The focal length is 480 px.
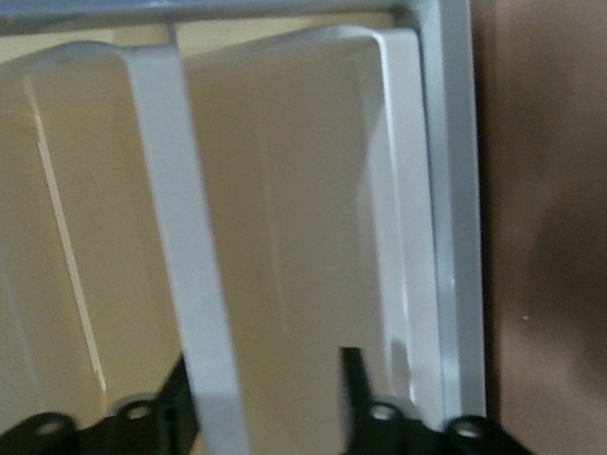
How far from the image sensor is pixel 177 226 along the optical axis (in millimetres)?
111

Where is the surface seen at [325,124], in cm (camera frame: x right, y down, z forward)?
(0.9, -4.2, 19.0)

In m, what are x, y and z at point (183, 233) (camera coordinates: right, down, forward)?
(-0.028, 0.001, 0.112)

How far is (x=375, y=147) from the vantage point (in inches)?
5.79

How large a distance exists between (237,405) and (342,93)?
0.111 meters

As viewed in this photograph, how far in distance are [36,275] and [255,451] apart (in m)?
0.163

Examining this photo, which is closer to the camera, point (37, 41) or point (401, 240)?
point (37, 41)

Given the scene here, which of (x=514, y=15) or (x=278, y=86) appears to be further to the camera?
(x=278, y=86)

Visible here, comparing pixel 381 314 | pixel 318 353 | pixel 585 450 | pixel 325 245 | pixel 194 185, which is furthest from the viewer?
pixel 318 353

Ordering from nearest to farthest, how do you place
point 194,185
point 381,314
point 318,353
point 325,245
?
point 194,185, point 381,314, point 325,245, point 318,353

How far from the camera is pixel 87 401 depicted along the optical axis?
0.277 m

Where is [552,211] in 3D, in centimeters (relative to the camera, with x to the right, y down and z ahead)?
(6.7, -0.4, 12.7)

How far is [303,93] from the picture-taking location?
0.202 metres

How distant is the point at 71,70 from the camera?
0.116 meters

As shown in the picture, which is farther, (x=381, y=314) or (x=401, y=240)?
(x=381, y=314)

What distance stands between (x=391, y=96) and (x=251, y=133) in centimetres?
14.2

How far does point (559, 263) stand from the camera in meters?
0.128

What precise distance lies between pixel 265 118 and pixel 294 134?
3.5 centimetres

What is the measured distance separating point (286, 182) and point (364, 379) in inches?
4.79

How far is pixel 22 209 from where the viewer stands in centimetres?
22.2

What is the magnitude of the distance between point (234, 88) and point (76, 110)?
89 millimetres

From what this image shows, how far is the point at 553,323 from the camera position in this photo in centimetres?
13.4

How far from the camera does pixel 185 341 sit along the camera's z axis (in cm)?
11.8
